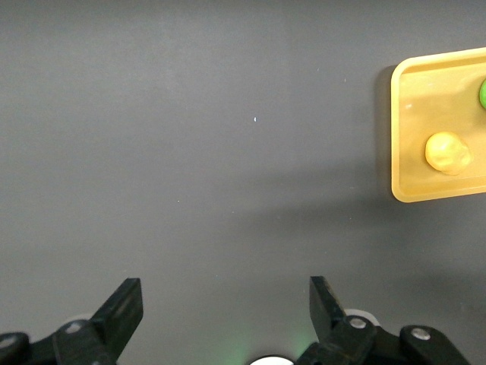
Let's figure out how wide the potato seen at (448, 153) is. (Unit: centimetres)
8.3 centimetres.
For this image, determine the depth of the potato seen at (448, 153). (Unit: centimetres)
51.8 centimetres.
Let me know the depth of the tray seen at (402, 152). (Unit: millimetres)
567 millimetres.
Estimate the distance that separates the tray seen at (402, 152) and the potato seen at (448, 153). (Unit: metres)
0.074 metres.
